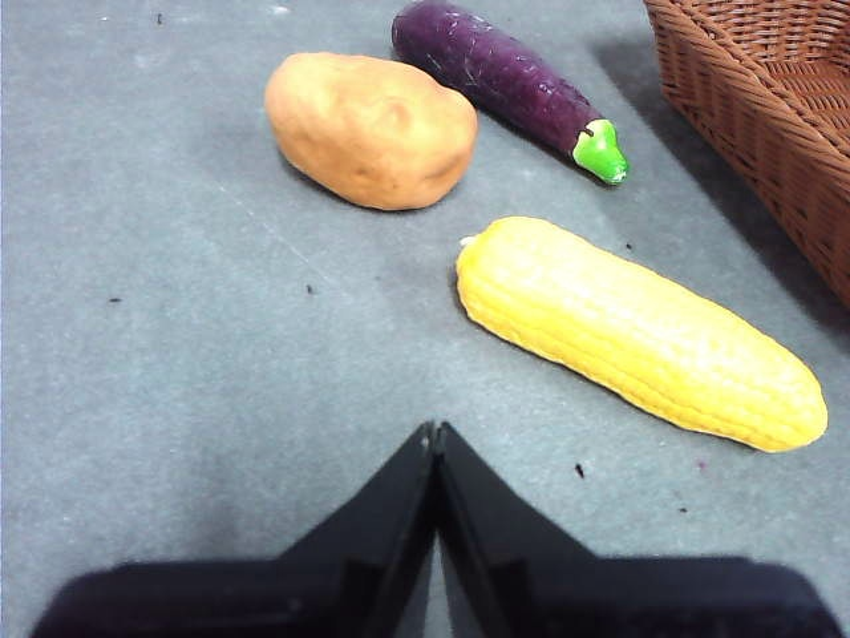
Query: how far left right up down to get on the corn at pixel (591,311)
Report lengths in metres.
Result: Right 0.052 meters; up 0.004 meters
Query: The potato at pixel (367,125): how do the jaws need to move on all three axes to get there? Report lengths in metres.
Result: Left 0.027 meters; up 0.060 meters; forward 0.140 meters
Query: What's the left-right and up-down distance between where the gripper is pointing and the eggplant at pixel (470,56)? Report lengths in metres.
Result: Right 0.019 meters; up 0.091 meters
